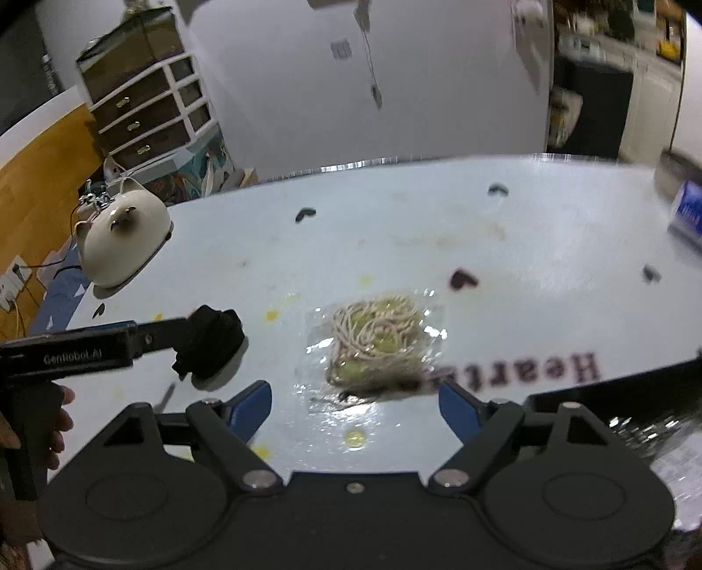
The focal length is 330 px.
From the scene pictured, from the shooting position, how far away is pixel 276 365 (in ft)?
0.916

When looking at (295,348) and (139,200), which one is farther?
(139,200)

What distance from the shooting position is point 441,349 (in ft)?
0.856

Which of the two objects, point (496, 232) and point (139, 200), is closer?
point (496, 232)

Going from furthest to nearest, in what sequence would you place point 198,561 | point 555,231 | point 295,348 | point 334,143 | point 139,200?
point 334,143
point 139,200
point 555,231
point 295,348
point 198,561

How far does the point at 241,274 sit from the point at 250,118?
0.858 metres

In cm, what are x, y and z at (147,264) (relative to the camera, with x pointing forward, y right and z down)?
(42.8, -32.7, -6.2)

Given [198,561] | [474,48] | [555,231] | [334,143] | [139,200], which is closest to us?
[198,561]

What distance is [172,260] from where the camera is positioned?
417 mm

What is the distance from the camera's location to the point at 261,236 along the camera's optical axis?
1.326 ft

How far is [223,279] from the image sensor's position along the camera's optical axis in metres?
0.366

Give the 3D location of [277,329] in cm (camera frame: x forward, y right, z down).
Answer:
(30.4, -7.7, 2.3)

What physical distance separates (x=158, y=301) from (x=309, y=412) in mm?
267

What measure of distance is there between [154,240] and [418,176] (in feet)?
1.350

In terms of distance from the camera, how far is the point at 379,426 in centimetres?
23.0

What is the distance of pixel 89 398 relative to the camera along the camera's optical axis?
28.6cm

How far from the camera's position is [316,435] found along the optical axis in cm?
23.3

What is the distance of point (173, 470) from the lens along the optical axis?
0.171ft

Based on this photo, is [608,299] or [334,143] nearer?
[608,299]

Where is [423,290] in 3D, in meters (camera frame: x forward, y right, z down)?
(0.302, 0.061, -0.013)

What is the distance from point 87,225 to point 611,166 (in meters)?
0.837

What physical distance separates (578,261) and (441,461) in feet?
0.812

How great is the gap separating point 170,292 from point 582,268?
48.4cm
